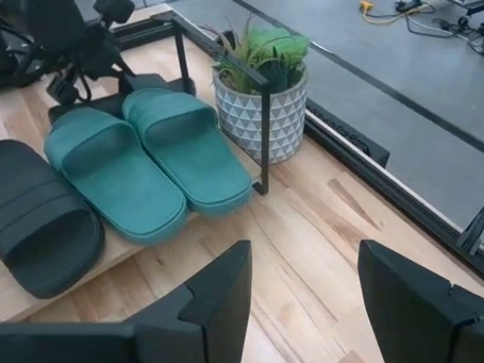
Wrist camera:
Operator: Forward distance along the gripper's axis, fingertips to the teal slide at (96, 153)?
Robot: ~30.9 centimeters
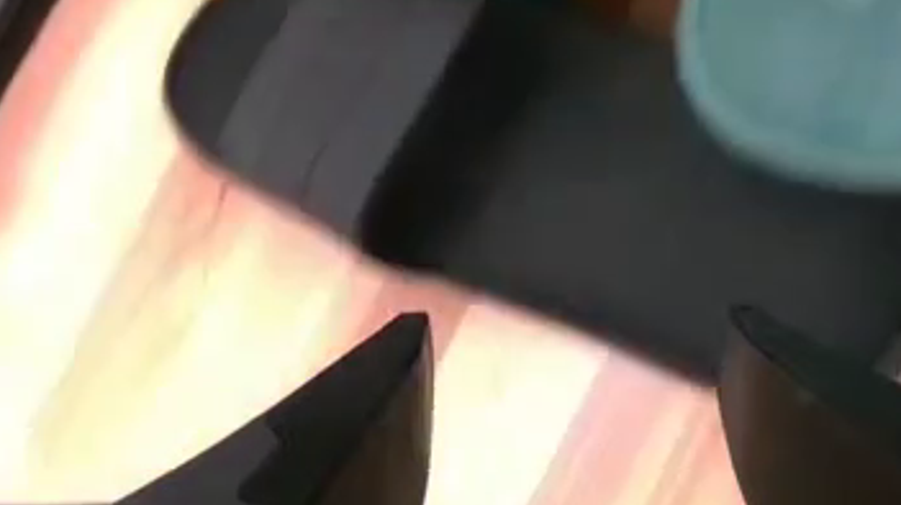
Operator: Forward distance along the gripper's axis, fingertips to the black slide at (460, 119)?
Robot: ~11.6 centimeters
